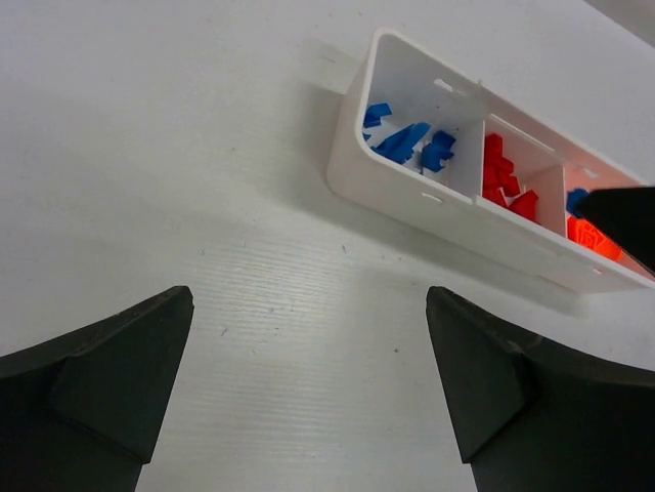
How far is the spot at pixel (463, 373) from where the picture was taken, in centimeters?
Estimated at 11.1cm.
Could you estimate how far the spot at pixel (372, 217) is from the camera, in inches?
The spot at pixel (372, 217) sits about 11.0in away.
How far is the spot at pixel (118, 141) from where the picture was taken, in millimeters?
It's roughly 219mm from the lens.
